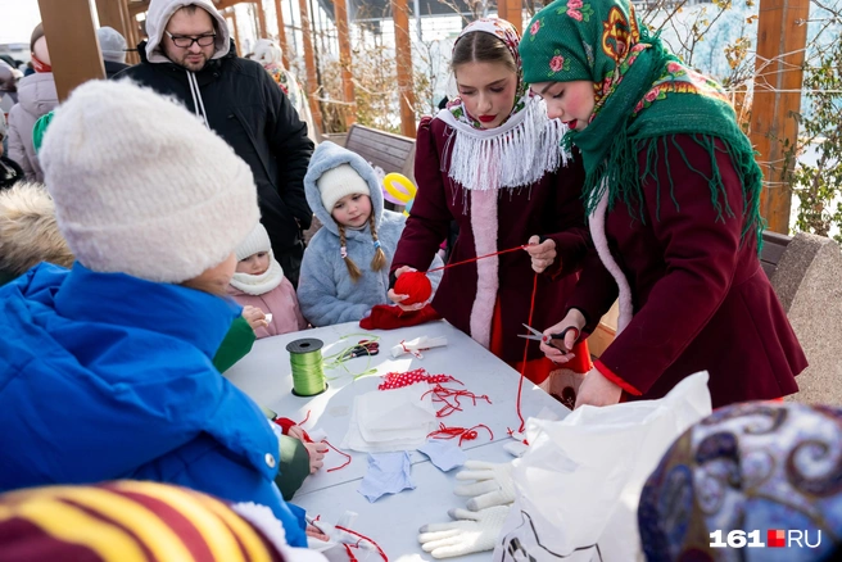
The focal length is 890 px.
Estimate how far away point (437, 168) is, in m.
2.425
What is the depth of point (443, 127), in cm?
239.9
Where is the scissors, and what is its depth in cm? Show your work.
Position in the image: (549, 338)
Endpoints: (517, 334), (578, 338)
Size in pixels = sqrt((578 - 517)**2 + (338 - 334)**2) = 61 px
Actual size ~ 14.3 cm
Distance = focal length * actual size / size in pixels = 890 * 14.3 / 61 = 208.6 cm
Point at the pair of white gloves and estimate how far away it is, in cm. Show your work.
Position in the image: (476, 512)
Endpoints: (439, 557), (510, 462)
Size in pixels = sqrt((510 - 439)**2 + (557 - 462)**2) = 119 px
Actual size ~ 21.6 cm
Distance = focal length * actual size / size in pixels = 890 * 21.6 / 119 = 161.5 cm
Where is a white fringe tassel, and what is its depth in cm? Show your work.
Position in the image: (508, 150)
Endpoints: (448, 171), (564, 134)
Size in pixels = sqrt((564 - 448)**2 + (171 - 134)**2) = 122 px
Actual size ~ 31.0 cm
Distance = focal length * actual size / size in pixels = 890 * 31.0 / 122 = 226.1 cm
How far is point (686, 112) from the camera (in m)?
1.672
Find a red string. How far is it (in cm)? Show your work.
Position in the image: (524, 362)
Endpoints: (517, 431), (535, 273)
Size in pixels = sqrt((535 - 517)**2 + (431 - 273)**2) = 159 px
Actual size ~ 36.6 cm
Distance = focal length * actual size / size in pixels = 890 * 36.6 / 159 = 204.9 cm
